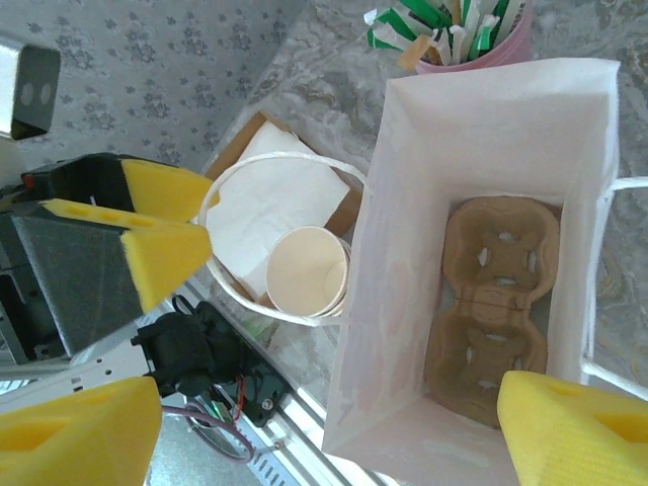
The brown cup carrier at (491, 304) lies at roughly 38 cm from the camera.
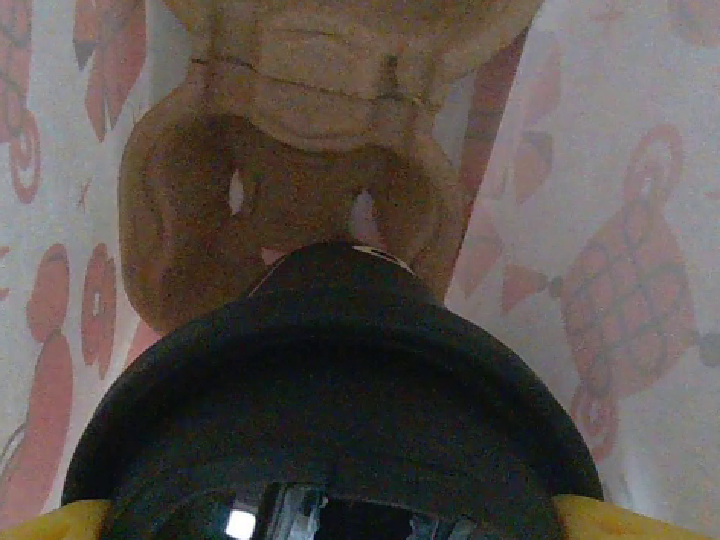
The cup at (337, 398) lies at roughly 7 cm from the camera.
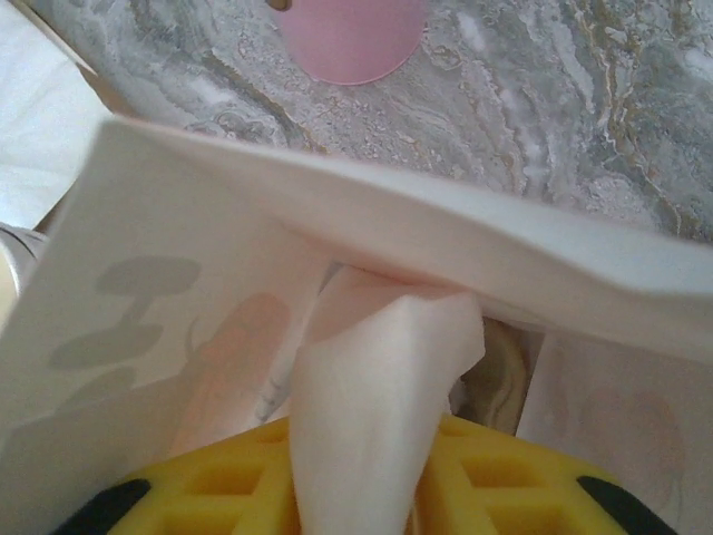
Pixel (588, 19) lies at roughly 30 cm from the camera.
